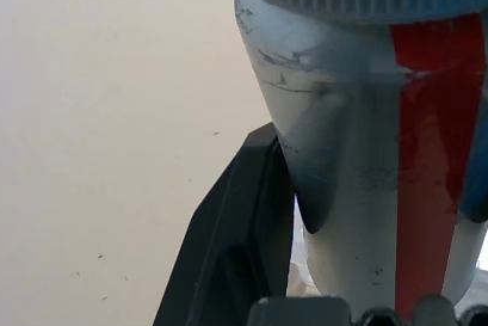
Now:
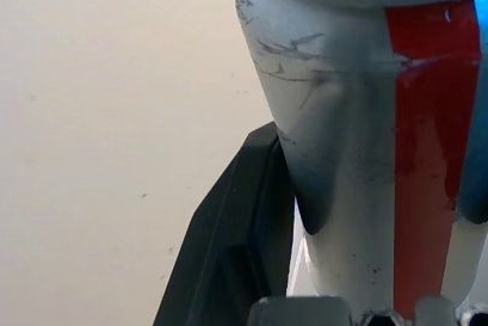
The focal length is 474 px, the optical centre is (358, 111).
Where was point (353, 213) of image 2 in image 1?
on the gripper
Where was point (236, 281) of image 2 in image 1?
on the gripper
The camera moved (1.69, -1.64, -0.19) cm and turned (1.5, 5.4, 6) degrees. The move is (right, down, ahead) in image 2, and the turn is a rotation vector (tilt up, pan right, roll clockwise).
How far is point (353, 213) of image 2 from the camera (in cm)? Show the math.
Same point in image 1: it moves with the camera, so can't triangulate
Estimated depth ≈ 10.3 cm
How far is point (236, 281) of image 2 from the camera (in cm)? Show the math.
Same point in image 1: it moves with the camera, so can't triangulate
Estimated depth ≈ 9.0 cm
